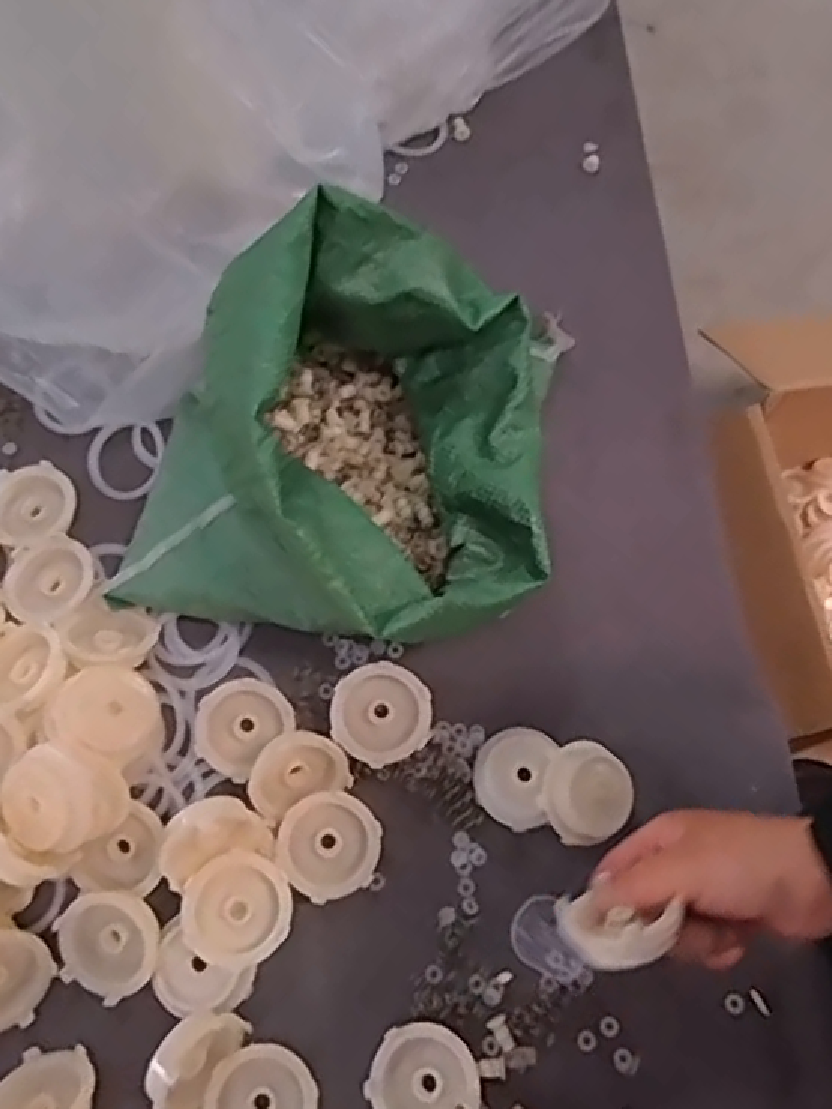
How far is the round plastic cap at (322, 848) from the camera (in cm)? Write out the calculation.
Edge pixels: (325, 791), (325, 904)
True size: about 6.1 cm
Size in pixels = 904 - 791 = 113 px
Focal length: about 870 px
Depth = focal length * true size / size in pixels = 870 * 6.1 / 113 = 47.0 cm
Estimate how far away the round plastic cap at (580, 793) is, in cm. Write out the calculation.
Edge pixels: (584, 740), (584, 847)
True size: about 5.9 cm
Size in pixels = 847 - 740 = 107 px
Depth = focal length * true size / size in pixels = 870 * 5.9 / 107 = 48.0 cm
